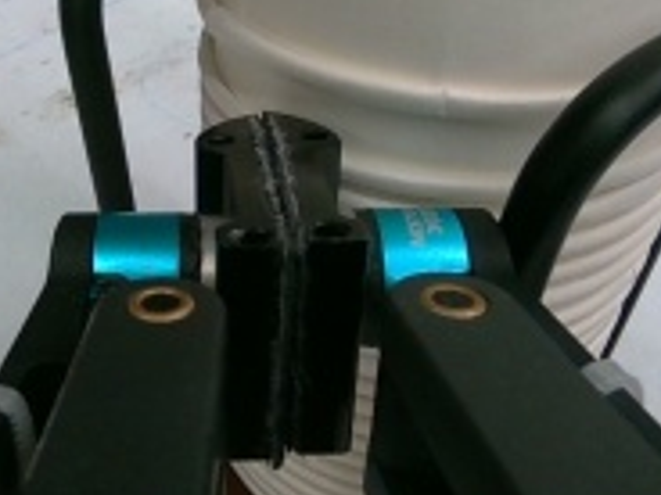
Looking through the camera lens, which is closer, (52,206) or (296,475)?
(296,475)

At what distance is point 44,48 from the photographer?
0.319 m

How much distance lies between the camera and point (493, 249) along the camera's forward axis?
3.14 inches

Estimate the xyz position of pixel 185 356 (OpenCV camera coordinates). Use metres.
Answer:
(-0.011, 0.008, 0.060)

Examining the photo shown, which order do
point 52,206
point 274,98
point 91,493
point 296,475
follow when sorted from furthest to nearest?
point 52,206 > point 296,475 > point 274,98 > point 91,493

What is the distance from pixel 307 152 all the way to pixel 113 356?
39 millimetres

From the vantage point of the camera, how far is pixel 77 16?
0.108 meters

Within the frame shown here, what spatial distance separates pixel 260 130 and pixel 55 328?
35 millimetres

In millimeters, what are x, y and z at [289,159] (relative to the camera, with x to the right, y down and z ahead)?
(-5, -10, 88)

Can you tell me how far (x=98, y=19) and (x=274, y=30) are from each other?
0.036 metres

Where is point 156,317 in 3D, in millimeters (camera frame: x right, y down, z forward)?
(-15, 6, 65)

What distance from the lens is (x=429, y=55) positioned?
9.0 centimetres

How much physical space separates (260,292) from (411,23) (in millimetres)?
35

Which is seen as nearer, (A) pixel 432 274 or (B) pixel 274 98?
(A) pixel 432 274

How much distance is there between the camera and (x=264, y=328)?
0.081 meters

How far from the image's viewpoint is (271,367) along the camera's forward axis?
0.273 ft

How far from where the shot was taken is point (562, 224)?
76 millimetres

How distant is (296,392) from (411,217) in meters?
0.023

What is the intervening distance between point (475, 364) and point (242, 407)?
31mm

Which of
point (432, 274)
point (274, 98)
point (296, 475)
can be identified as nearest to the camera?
point (432, 274)

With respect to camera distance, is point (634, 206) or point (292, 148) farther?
point (634, 206)

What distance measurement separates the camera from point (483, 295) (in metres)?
0.072

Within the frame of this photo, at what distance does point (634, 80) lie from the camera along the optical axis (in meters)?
0.077
